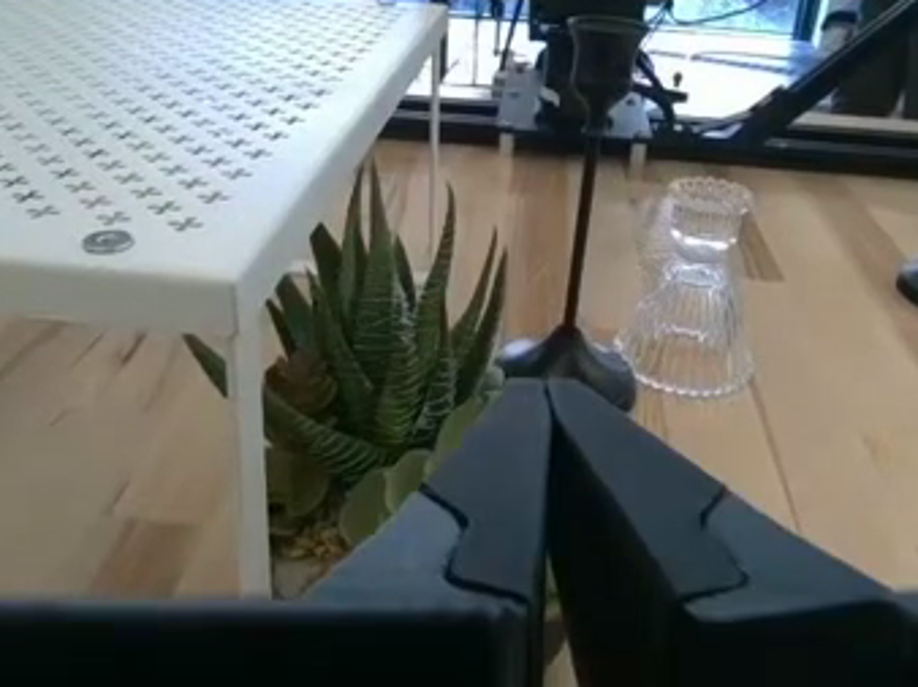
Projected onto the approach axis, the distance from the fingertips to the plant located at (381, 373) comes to 13 cm.
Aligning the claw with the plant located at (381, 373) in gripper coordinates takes 4 cm to the left and 6 cm down.
